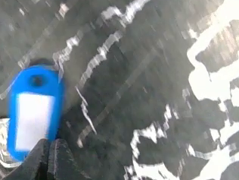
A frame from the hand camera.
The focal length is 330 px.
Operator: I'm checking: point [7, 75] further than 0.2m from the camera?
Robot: No
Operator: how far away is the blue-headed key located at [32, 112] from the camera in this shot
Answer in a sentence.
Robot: The depth is 0.140m.
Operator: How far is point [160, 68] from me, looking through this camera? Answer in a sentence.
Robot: I'd say 0.138m.
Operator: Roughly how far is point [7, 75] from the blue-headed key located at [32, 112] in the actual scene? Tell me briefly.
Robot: 0.021m
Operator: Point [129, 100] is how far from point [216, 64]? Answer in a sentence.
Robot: They're about 0.037m apart.
